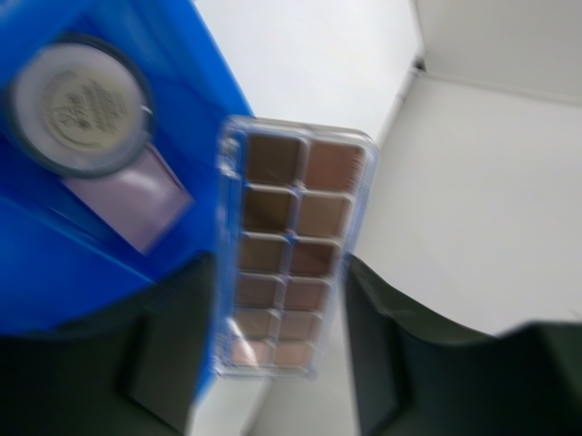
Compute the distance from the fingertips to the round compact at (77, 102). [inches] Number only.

4.1

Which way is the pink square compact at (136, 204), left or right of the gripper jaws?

left

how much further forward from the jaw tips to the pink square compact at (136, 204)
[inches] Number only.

2.4

